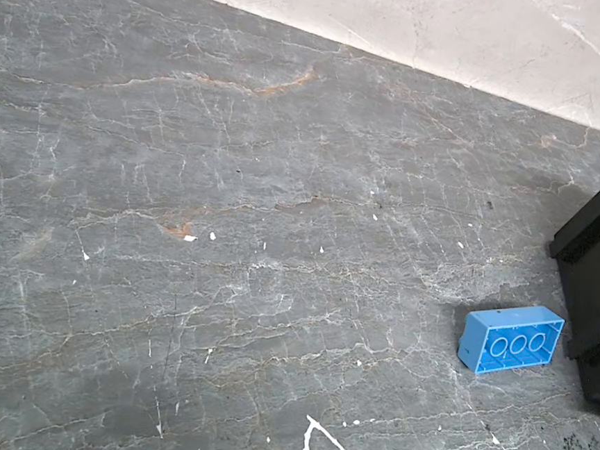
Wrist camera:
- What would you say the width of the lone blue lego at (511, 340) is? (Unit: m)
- about 0.039 metres
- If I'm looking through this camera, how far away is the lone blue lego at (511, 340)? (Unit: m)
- about 0.294 metres
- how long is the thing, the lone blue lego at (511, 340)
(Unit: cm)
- about 7.0 centimetres
